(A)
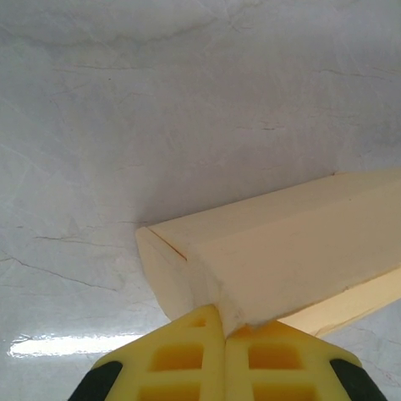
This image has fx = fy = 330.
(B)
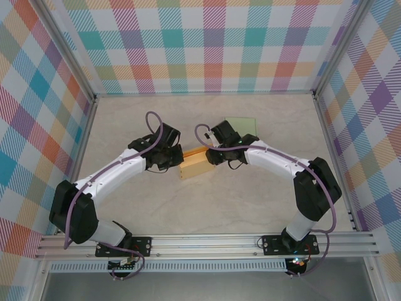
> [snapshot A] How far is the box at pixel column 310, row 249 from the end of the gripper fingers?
1.3 inches.
